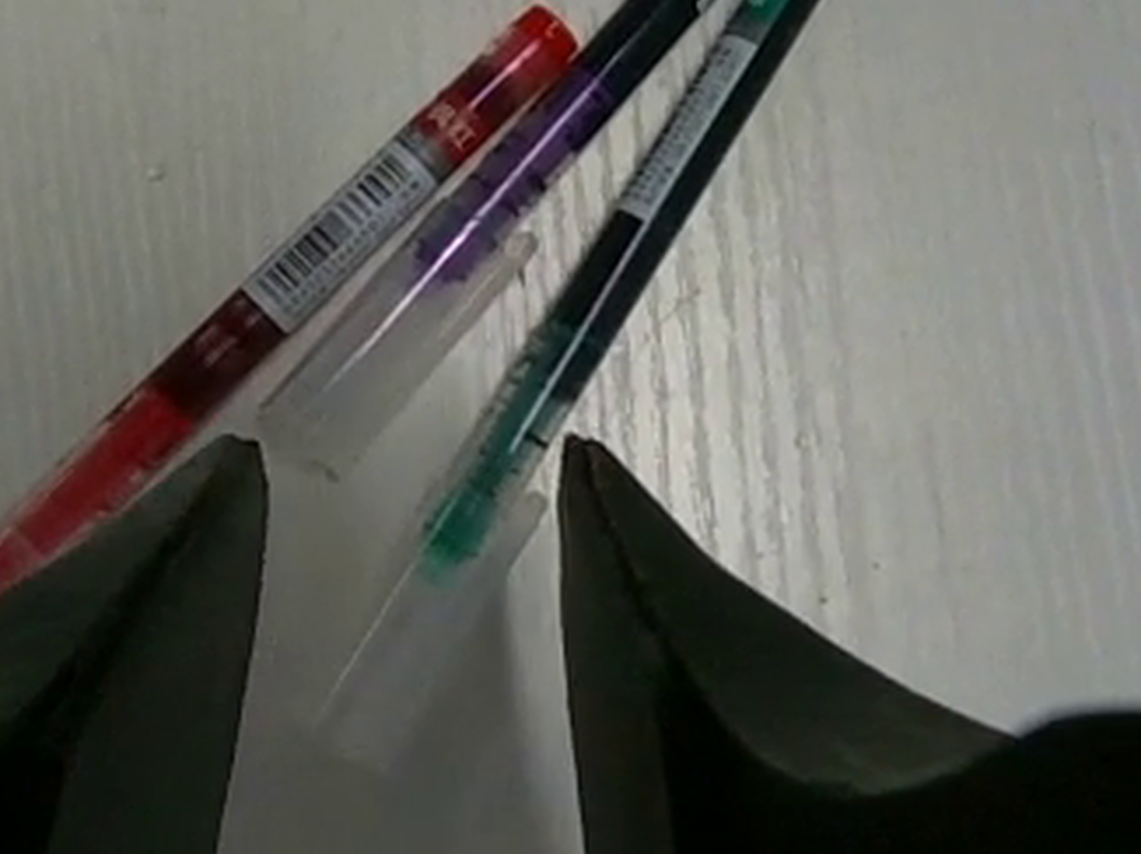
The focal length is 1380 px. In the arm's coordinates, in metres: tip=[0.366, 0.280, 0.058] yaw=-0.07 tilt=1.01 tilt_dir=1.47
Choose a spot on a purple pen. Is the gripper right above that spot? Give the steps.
Purple pen: at (453, 267)
Going straight down, the gripper lands at: (406, 477)
Offset right in the image ≈ 0.006 m
Offset up in the image ≈ 0.028 m
Image right, in the arm's axes = (cos(yaw), sin(yaw)) = (cos(-0.07), sin(-0.07)) = (0.998, -0.070)
Image up, in the arm's axes = (-sin(yaw), cos(yaw)) = (0.070, 0.998)
Move = offset right * image right + offset up * image up = 0.006 * (0.998, -0.070) + 0.028 * (0.070, 0.998) = (0.008, 0.028) m
Goal = tip + move = (0.366, 0.280) + (0.008, 0.028) = (0.374, 0.308) m
Length of the move = sqrt(0.008^2 + 0.028^2) = 0.029 m
Lined up (within 0.02 m)? 0.029 >= 0.02, so no
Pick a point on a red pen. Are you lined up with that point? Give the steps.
Red pen: at (530, 54)
Going straight down, the gripper lands at: (406, 477)
Offset right in the image ≈ 0.017 m
Offset up in the image ≈ 0.059 m
Image right, in the arm's axes = (cos(yaw), sin(yaw)) = (cos(-0.07), sin(-0.07)) = (0.998, -0.070)
Image up, in the arm's axes = (-sin(yaw), cos(yaw)) = (0.070, 0.998)
Move = offset right * image right + offset up * image up = 0.017 * (0.998, -0.070) + 0.059 * (0.070, 0.998) = (0.021, 0.058) m
Goal = tip + move = (0.366, 0.280) + (0.021, 0.058) = (0.387, 0.338) m
Length of the move = sqrt(0.021^2 + 0.058^2) = 0.062 m
Lined up (within 0.02 m)? 0.062 >= 0.02, so no
